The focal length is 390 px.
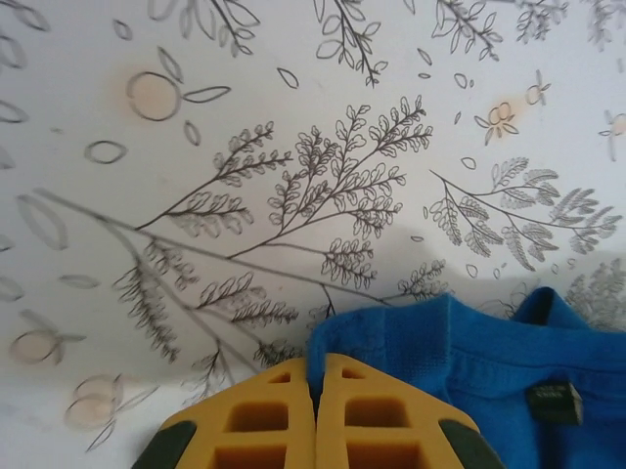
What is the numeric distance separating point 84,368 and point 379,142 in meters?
0.09

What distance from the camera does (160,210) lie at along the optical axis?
0.08 m

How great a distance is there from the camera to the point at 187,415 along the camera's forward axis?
0.07 metres

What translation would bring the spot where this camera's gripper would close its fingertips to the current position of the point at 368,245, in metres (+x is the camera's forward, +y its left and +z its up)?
(0.012, -0.014, 0.032)

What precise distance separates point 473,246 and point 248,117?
85mm

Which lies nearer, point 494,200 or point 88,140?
point 88,140

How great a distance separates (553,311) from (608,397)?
0.03m

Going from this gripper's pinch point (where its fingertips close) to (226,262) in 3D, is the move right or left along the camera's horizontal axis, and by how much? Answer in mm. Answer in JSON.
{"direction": "left", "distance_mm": 21}

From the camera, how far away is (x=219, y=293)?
0.297 ft

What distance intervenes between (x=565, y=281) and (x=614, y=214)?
0.116 feet

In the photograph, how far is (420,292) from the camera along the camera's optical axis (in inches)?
4.74

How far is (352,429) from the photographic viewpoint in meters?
0.06

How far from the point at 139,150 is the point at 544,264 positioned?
0.14 meters

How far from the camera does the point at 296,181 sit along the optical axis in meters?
0.09

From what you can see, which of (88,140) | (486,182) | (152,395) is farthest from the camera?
(486,182)

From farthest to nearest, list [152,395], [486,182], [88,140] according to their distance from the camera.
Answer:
[486,182] > [152,395] > [88,140]

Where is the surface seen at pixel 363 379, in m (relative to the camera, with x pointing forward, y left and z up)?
(0.078, -0.011, -0.030)

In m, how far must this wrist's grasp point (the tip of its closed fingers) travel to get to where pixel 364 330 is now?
0.02

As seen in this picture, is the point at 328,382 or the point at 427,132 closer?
the point at 328,382

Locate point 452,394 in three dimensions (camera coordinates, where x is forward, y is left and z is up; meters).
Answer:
(0.121, -0.046, -0.051)

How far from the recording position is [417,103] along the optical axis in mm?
100

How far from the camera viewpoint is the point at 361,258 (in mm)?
106

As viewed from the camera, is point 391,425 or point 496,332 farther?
point 496,332

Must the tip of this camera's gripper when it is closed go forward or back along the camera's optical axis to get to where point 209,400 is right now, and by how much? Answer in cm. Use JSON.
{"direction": "back", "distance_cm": 2.2}

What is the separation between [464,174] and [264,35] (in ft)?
0.23

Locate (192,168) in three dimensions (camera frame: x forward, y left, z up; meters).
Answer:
(0.080, 0.024, 0.014)

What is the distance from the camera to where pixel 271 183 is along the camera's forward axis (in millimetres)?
88
